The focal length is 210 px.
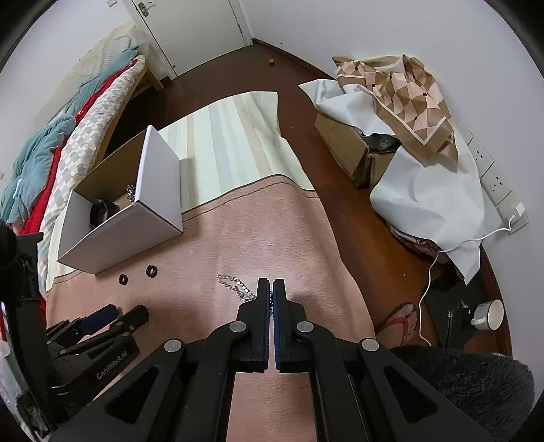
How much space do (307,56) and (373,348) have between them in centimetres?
141.9

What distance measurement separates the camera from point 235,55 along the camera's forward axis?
1.465 meters

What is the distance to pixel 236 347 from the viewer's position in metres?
0.071

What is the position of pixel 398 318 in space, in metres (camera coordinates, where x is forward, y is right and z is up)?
(0.453, 0.348, -0.236)

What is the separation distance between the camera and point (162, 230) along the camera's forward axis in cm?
19.0

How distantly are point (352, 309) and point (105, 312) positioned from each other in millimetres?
252

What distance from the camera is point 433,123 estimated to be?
0.340 m

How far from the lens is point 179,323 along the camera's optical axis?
0.564 feet

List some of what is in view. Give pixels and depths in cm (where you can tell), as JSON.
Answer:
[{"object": "pink cloth", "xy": [265, 231], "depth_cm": 18.8}, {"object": "thin silver chain", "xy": [235, 286]}, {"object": "striped cloth", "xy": [235, 143], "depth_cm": 24.4}]

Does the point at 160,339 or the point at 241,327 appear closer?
the point at 241,327

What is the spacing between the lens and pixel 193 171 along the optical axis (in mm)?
242

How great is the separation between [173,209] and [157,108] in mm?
1720

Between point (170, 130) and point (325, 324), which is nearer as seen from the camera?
point (325, 324)

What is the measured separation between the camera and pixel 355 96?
515 mm

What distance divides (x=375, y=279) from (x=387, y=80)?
1.974 ft

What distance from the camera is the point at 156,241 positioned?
206 millimetres

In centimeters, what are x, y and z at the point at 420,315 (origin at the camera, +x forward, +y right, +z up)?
(45.9, 43.8, -24.4)

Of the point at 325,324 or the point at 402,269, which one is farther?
the point at 402,269
